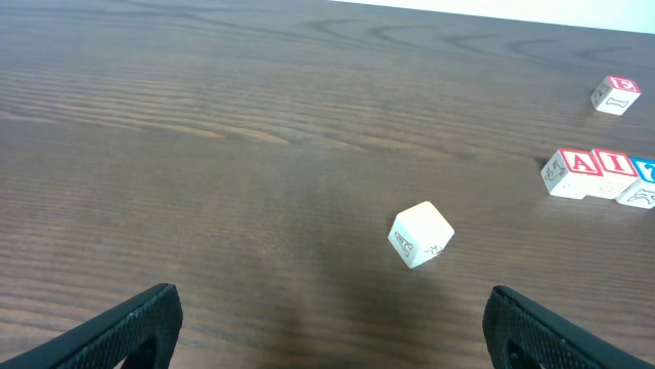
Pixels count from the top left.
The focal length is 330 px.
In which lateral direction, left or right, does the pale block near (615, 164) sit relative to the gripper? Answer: Right
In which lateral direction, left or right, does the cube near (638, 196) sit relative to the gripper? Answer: Right
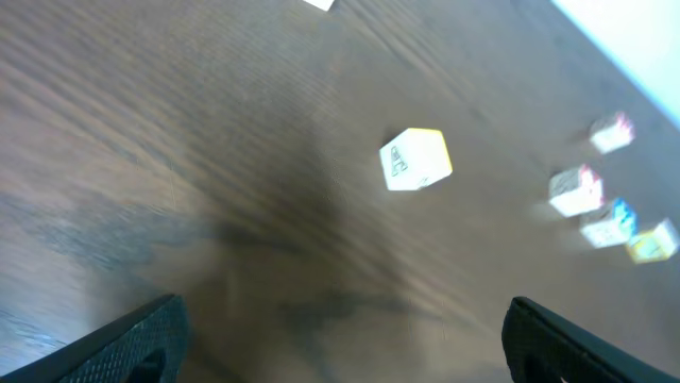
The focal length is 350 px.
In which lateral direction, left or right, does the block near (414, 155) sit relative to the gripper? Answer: Right
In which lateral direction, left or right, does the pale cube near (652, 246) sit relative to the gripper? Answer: Right
